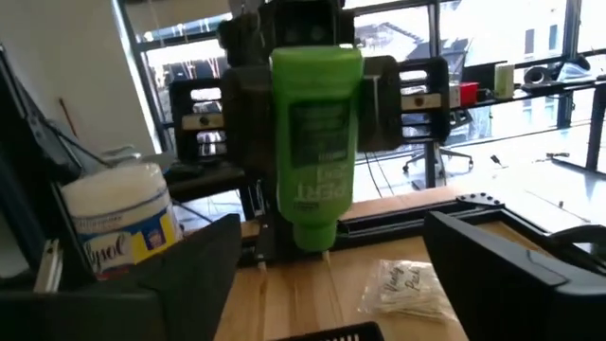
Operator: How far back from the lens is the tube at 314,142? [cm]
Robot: 12.7 cm.
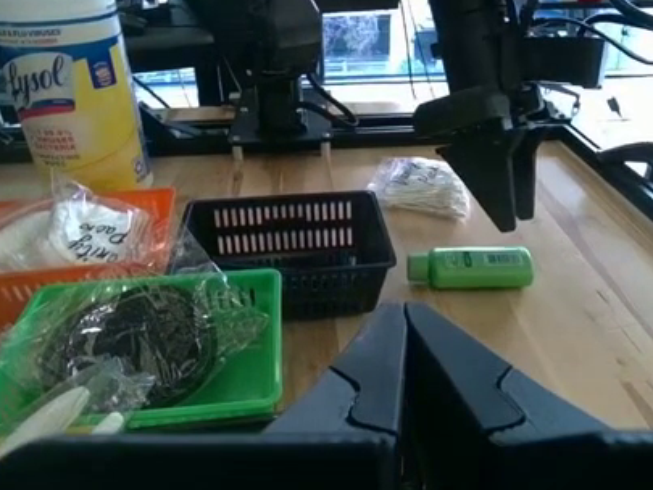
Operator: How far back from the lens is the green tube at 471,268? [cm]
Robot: 40.1 cm.
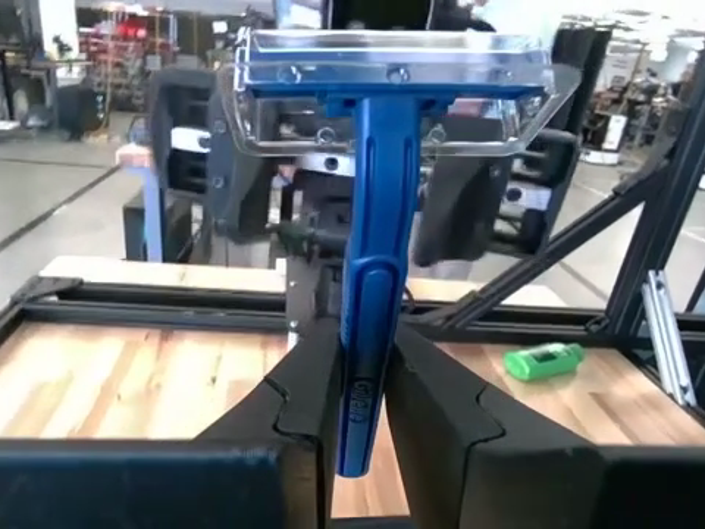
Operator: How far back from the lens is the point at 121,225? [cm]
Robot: 320.3 cm.
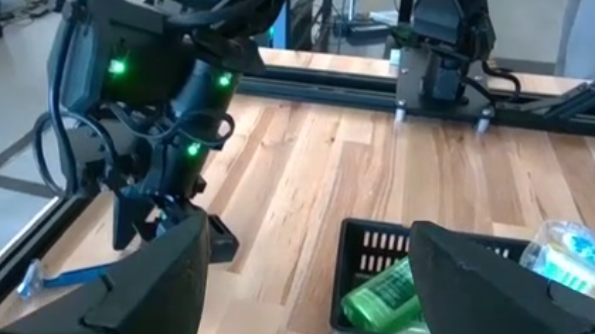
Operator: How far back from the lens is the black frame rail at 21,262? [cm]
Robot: 38.7 cm.
